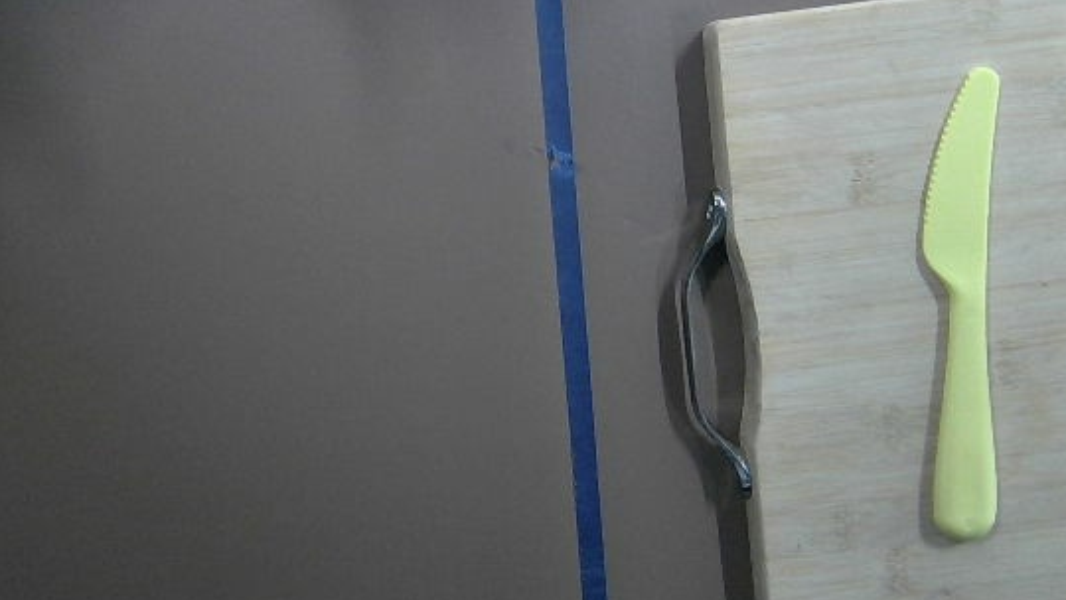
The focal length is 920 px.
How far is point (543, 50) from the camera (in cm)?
33.8
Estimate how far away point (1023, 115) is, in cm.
32.5
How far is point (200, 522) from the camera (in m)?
0.354
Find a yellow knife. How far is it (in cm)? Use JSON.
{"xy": [962, 300], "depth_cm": 33.0}
